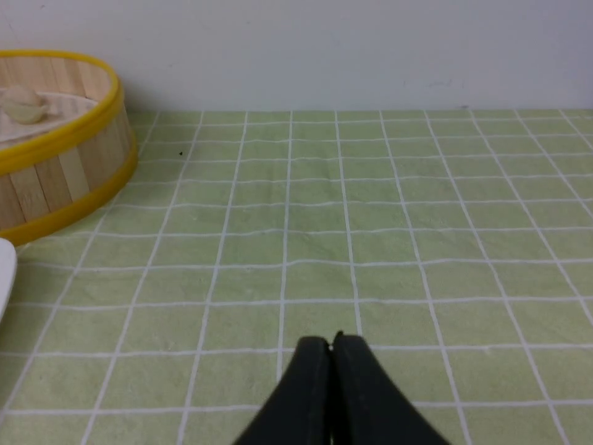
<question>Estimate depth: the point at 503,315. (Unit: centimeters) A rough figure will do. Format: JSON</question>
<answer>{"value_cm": 35}</answer>
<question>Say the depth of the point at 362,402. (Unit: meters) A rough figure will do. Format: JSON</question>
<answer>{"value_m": 0.09}</answer>
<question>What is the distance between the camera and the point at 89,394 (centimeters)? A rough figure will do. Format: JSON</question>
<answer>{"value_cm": 31}</answer>
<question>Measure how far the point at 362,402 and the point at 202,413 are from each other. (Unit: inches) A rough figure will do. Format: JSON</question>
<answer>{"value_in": 9}</answer>
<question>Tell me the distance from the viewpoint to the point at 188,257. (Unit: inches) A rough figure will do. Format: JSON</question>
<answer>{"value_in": 16}</answer>
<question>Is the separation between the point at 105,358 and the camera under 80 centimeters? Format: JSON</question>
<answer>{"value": true}</answer>
